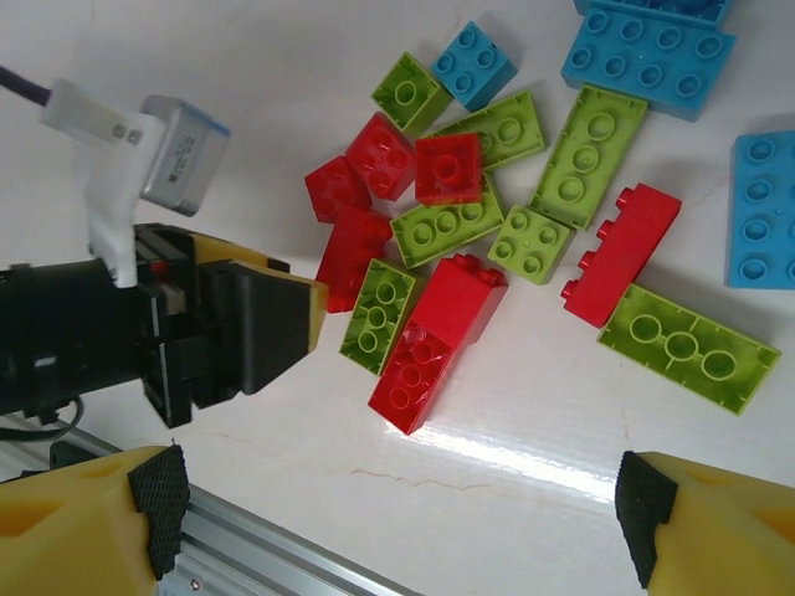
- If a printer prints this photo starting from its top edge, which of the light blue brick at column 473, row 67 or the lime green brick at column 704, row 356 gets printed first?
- the light blue brick
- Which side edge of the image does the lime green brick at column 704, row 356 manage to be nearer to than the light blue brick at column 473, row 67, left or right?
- right
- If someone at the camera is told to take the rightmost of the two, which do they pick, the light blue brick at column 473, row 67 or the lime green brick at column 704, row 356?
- the lime green brick
